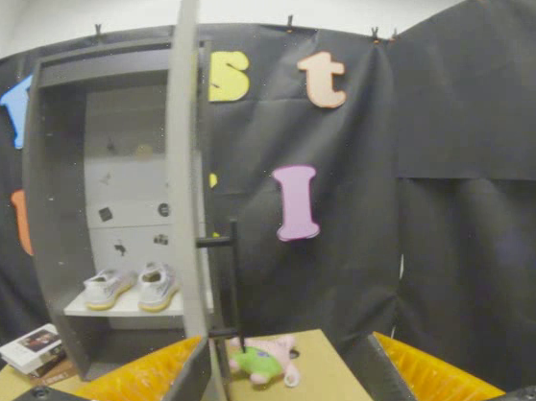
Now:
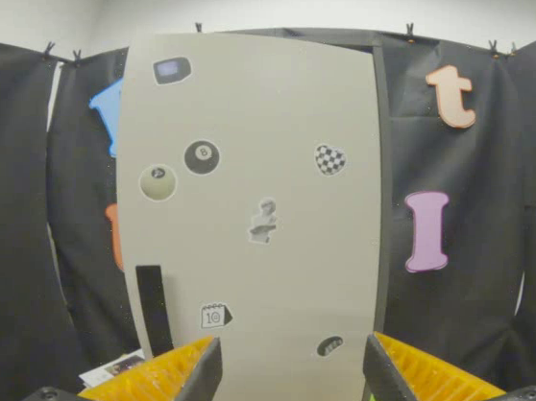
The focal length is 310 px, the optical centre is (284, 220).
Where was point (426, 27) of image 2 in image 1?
[307, 17]
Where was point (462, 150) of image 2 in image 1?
[331, 127]
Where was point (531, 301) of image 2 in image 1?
[413, 267]
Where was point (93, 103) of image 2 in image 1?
[3, 100]
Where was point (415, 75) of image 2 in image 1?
[288, 62]
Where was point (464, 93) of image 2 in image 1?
[335, 76]
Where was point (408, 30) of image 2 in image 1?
[288, 21]
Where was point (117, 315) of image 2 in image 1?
[26, 292]
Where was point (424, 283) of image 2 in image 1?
[298, 252]
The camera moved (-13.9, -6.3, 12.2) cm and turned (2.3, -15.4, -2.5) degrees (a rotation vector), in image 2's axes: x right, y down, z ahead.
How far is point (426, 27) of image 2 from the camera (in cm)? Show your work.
Match in image 1: (307, 17)
Lens distortion: too large to triangulate
Depth ≈ 88.3 cm
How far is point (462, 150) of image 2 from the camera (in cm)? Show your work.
Match in image 1: (331, 127)
Lens distortion: too large to triangulate
Depth ≈ 93.2 cm
